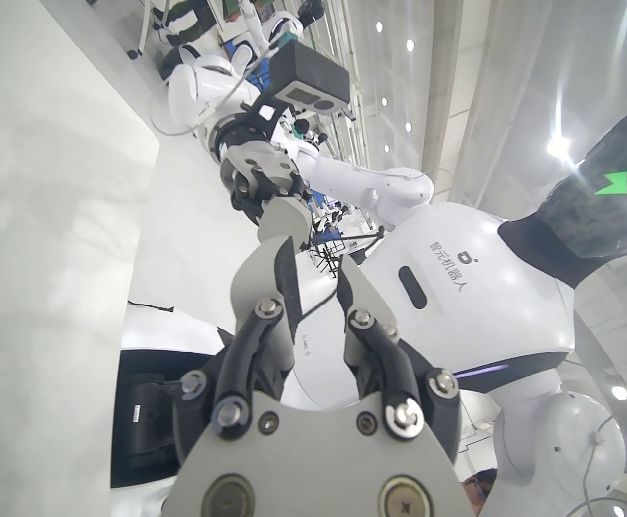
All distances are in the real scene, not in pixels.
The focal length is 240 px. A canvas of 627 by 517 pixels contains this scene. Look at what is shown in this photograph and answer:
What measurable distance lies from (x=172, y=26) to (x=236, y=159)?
352.2 cm

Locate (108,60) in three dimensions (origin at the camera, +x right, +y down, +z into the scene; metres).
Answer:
(-1.448, -1.356, 1.451)

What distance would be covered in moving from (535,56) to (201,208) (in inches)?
178.11

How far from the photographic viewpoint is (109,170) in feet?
1.268

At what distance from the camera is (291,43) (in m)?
0.165

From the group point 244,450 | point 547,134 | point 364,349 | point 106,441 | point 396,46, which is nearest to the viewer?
point 244,450

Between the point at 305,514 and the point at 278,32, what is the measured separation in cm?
289.2

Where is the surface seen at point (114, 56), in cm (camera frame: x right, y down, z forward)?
(-147.7, -145.5, 152.4)

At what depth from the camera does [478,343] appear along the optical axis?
27.8 centimetres

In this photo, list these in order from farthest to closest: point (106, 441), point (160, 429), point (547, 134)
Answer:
1. point (547, 134)
2. point (160, 429)
3. point (106, 441)

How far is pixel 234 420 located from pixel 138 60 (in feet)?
9.321

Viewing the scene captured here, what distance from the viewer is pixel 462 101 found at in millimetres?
4249

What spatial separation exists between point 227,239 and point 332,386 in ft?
7.191

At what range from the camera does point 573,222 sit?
0.302 metres

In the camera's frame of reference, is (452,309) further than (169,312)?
No

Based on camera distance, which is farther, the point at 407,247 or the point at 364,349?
the point at 407,247

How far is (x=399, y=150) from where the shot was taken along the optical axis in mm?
6001

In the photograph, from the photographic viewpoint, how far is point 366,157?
645.4 centimetres

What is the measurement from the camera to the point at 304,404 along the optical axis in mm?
435

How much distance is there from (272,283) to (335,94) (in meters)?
0.182

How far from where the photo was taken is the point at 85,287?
0.934 ft

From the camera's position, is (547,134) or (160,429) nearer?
(160,429)

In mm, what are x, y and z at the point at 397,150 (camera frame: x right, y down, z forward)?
(2030, -2821, 6035)
